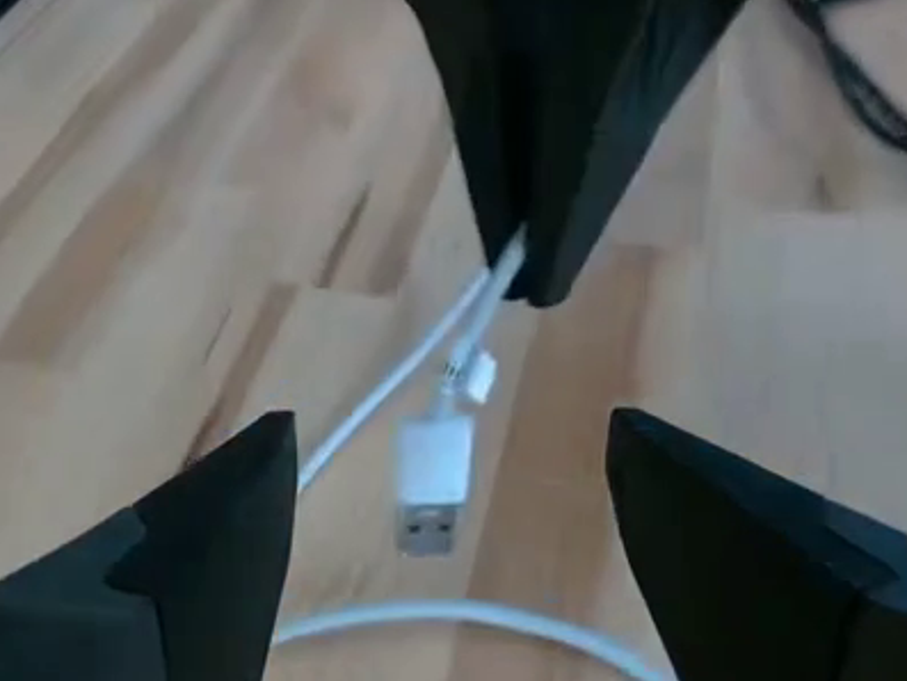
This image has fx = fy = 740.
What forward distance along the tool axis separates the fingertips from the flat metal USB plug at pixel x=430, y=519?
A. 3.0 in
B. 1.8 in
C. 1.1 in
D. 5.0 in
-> C
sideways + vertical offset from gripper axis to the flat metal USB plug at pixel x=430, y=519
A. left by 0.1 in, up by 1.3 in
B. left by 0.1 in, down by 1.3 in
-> B
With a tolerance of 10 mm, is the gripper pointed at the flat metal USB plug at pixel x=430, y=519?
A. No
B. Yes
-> A
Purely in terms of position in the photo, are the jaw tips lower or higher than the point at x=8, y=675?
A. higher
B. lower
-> A
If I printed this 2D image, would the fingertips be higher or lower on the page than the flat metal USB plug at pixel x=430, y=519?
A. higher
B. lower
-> A
